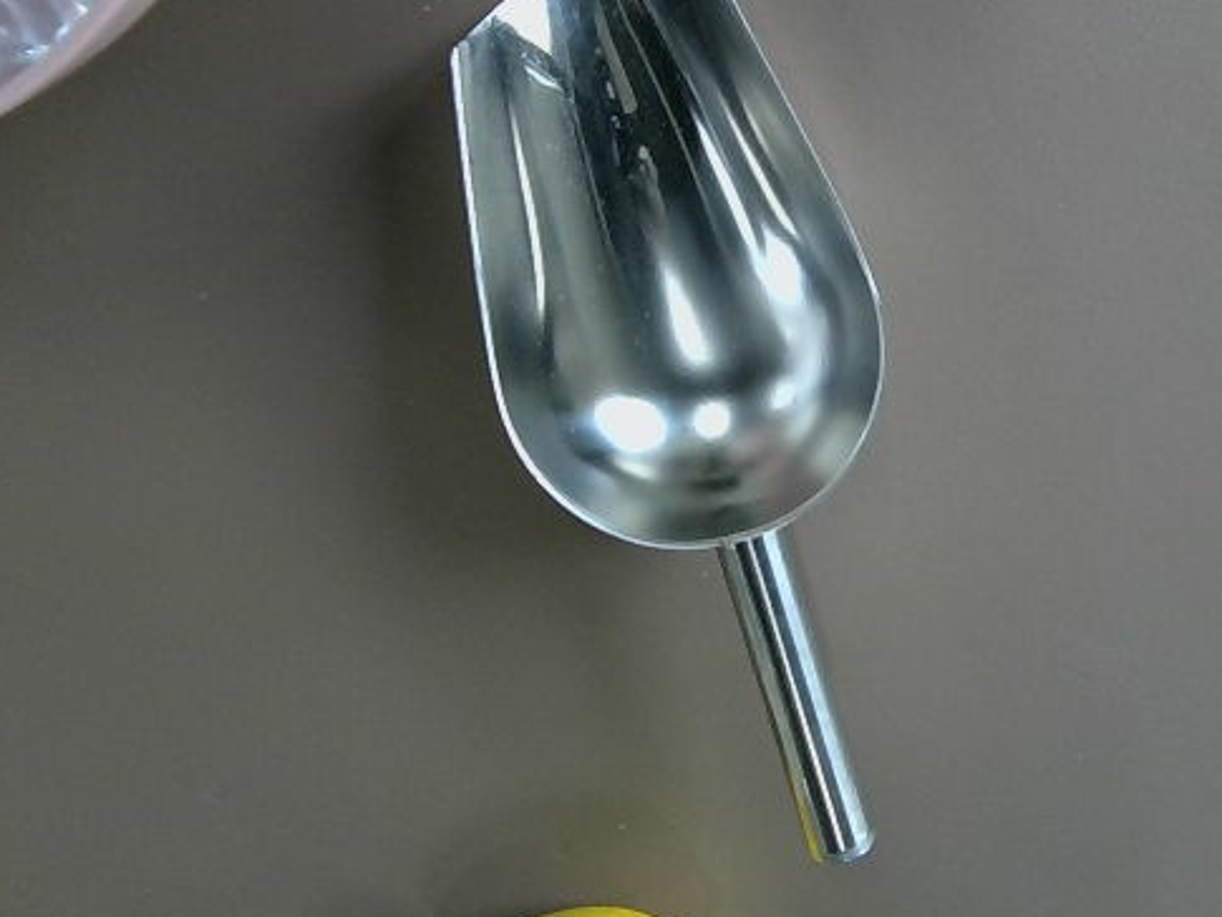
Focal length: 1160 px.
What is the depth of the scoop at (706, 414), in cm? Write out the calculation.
True size ≈ 9.2 cm
Edges: (516, 445), (881, 387)
Apparent size = √((881 - 516)² + (445 - 387)²) = 370 px
Depth = focal length × true size / apparent size = 1160 × 9.2 / 370 = 28.8 cm
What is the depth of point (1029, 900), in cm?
38.9
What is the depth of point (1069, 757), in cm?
37.4
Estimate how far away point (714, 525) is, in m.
0.293
